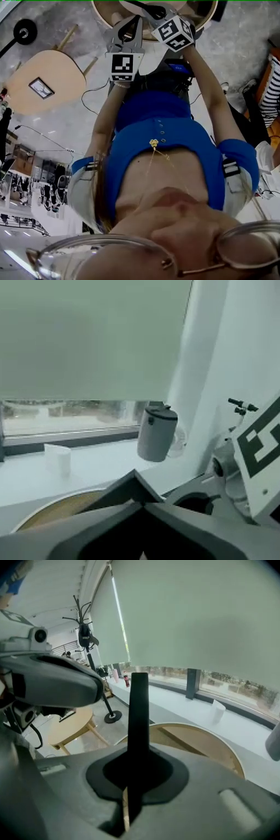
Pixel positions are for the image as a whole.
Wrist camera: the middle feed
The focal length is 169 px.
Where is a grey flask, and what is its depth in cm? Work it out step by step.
Pixel: (159, 433)
Endpoints: (140, 429), (174, 435)
Size in the image = sqrt((174 - 140)**2 + (435 - 429)**2) = 35 px
True size ~ 19.7 cm
Depth = focal length * true size / size in the image = 169 * 19.7 / 35 = 95.1 cm
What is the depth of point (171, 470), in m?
1.070
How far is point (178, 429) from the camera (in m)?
1.060
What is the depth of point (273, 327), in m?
1.367
